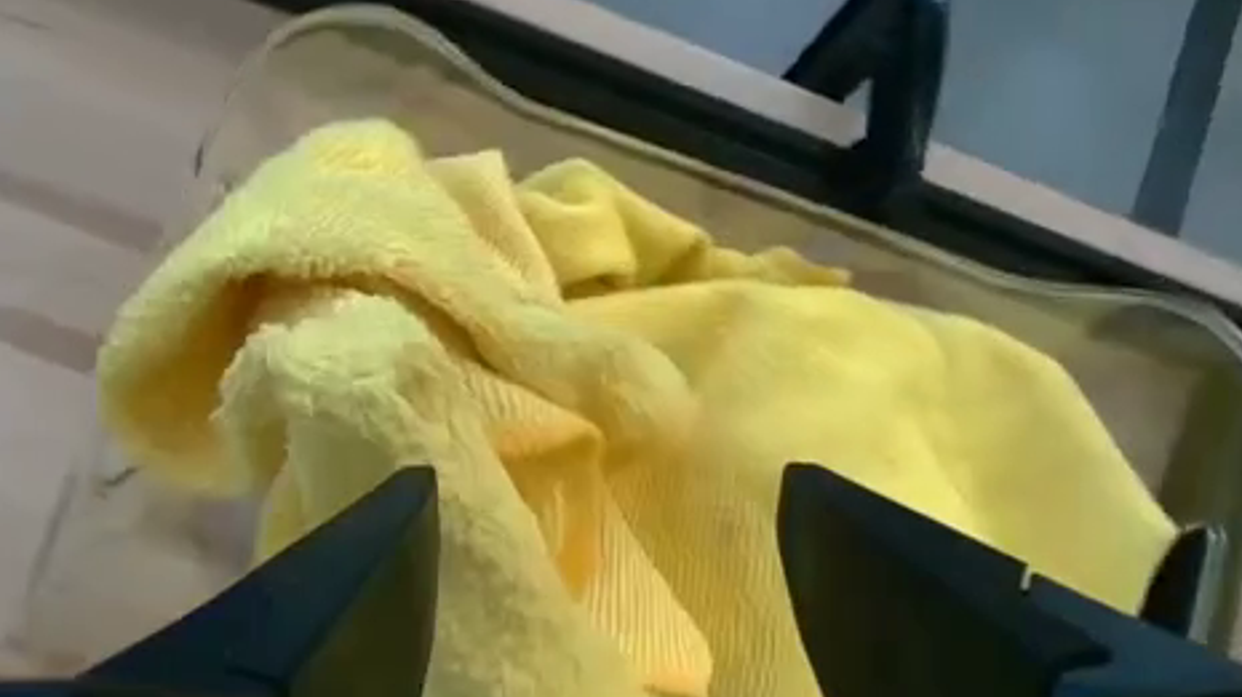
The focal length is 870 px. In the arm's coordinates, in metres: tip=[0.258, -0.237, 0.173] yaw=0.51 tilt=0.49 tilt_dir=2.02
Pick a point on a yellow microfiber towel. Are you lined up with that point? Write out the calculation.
Yellow microfiber towel: pixel (551, 407)
Where the gripper would land: (575, 489)
Error right in the picture ≈ -0.005 m
Error up in the picture ≈ 0.018 m
Picture right, in the arm's axes = (cos(yaw), sin(yaw)) = (cos(0.51), sin(0.51)) = (0.873, 0.488)
Picture up, in the arm's axes = (-sin(yaw), cos(yaw)) = (-0.488, 0.873)
Move = error right × picture right + error up × picture up = -0.005 × (0.873, 0.488) + 0.018 × (-0.488, 0.873) = (-0.013, 0.013) m
Goal = tip + move = (0.258, -0.237) + (-0.013, 0.013) = (0.245, -0.224) m
Distance to move = √((-0.013)² + 0.013²) = 0.018 m
Lined up (within 0.02 m)? 0.018 < 0.02, so yes
